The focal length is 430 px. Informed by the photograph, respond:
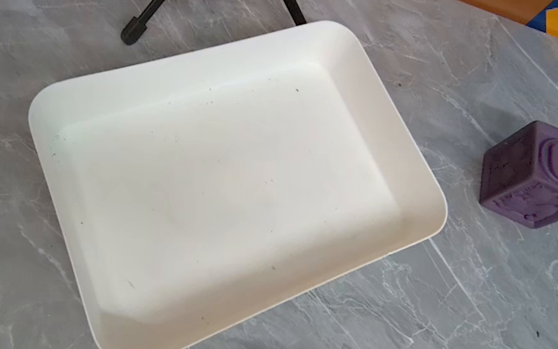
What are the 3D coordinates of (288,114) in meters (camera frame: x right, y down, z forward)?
(0.005, -0.046, 0.377)

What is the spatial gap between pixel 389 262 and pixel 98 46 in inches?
11.33

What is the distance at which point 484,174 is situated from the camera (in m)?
0.418

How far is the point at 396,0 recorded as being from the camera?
48.4 centimetres

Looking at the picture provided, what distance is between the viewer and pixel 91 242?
280mm

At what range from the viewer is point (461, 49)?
0.484m

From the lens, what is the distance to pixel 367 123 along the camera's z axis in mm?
386

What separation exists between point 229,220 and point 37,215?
13.8cm

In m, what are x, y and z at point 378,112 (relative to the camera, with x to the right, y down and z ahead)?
(0.078, -0.046, 0.374)

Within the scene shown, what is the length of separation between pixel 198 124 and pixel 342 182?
4.98 inches

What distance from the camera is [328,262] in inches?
13.17

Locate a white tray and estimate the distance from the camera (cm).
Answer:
(72, 152), 30.0 cm

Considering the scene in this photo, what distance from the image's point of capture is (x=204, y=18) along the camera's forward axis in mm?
393

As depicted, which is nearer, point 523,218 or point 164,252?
point 164,252

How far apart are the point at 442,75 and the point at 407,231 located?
6.72 inches

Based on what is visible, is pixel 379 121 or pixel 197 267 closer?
pixel 197 267

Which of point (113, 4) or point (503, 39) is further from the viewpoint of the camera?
point (503, 39)

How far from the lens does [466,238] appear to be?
0.388 meters
